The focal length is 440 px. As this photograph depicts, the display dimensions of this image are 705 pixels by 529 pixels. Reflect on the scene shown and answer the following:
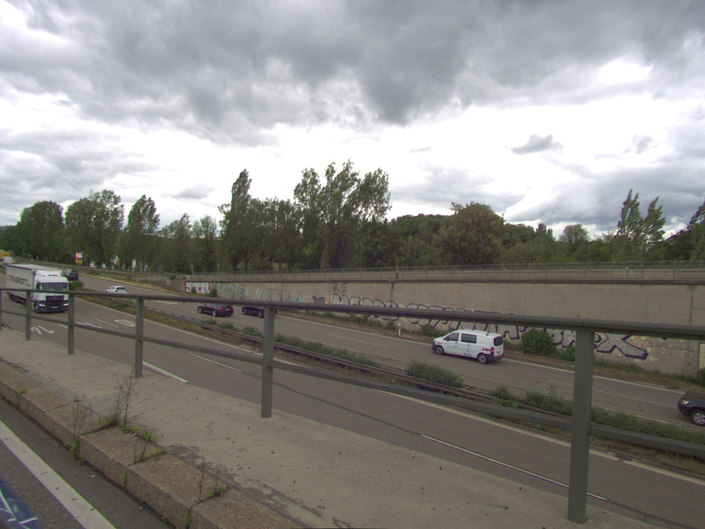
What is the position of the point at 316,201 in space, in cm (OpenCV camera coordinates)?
(-608, -1017, 7281)

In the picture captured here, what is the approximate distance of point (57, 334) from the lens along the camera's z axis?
3255cm

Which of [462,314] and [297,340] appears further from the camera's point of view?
[462,314]

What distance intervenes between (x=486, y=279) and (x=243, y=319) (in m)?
24.2

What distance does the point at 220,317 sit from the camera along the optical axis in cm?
4364

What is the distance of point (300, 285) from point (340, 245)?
23.0m

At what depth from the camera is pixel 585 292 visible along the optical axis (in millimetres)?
30634

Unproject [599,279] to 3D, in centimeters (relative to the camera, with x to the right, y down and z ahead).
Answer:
(1655, 97, 2996)

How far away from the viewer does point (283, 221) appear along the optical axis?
63764 mm

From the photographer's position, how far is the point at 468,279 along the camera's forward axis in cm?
3602

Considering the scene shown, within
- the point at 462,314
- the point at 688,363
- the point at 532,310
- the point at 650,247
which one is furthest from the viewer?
the point at 650,247

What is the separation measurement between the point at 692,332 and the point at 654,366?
293cm

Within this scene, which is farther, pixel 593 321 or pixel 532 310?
pixel 532 310

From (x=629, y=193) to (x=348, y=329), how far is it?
27.6 m

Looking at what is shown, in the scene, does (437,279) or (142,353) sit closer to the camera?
(142,353)

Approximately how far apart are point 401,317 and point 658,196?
91.3 ft

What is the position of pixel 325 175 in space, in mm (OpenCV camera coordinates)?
(-4107, -13184, 66825)

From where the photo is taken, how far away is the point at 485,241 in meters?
45.6

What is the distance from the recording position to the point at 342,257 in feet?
221

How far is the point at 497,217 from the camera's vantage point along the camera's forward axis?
148 ft

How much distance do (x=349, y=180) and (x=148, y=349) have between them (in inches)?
1537

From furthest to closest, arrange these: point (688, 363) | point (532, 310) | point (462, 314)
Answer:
point (462, 314), point (532, 310), point (688, 363)

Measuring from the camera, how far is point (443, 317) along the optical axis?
37516 mm
